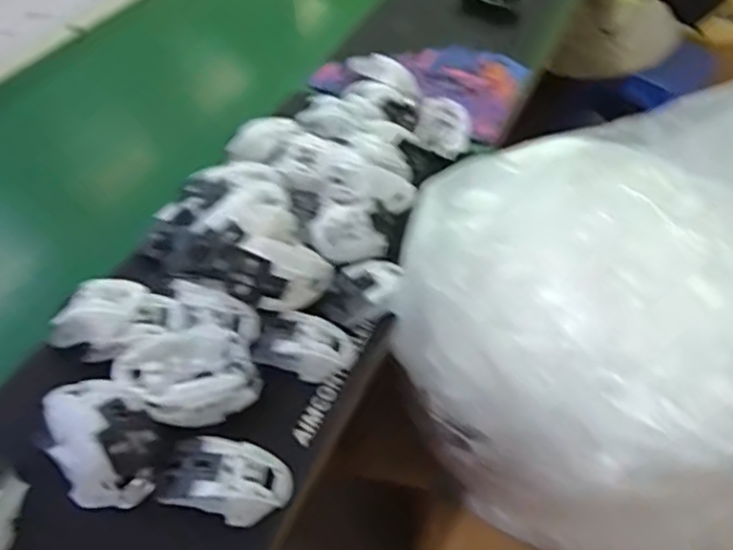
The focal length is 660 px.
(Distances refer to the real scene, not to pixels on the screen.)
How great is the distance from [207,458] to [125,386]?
10.0 cm

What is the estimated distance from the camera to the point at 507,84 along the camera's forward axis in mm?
1047

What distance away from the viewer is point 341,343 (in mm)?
675

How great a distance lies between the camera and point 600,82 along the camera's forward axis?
175.6cm

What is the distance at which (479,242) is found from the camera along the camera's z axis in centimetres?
68.4

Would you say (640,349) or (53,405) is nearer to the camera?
(53,405)

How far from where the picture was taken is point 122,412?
22.42 inches

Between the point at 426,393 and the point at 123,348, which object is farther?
the point at 426,393

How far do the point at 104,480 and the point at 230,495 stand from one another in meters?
0.109

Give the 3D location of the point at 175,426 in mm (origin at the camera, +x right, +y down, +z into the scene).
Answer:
(-174, 137, 597)

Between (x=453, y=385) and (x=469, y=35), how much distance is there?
29.47 inches

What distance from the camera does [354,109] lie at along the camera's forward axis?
87.7 cm

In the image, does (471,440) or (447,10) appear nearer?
(471,440)

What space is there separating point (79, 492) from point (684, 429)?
1.658ft

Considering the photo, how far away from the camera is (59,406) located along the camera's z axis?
56.5 cm

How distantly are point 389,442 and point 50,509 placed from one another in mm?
553

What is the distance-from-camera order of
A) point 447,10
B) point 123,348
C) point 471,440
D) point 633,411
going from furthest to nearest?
point 447,10 > point 471,440 > point 123,348 > point 633,411

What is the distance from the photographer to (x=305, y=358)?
655mm

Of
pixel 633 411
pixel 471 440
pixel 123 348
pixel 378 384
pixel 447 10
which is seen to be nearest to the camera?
pixel 633 411

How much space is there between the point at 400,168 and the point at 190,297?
317mm

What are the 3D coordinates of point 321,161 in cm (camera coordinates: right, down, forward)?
(-5.3, -13.1, 76.2)

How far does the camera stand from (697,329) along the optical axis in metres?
0.607

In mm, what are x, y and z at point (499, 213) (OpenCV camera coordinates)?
(139, -64, 687)
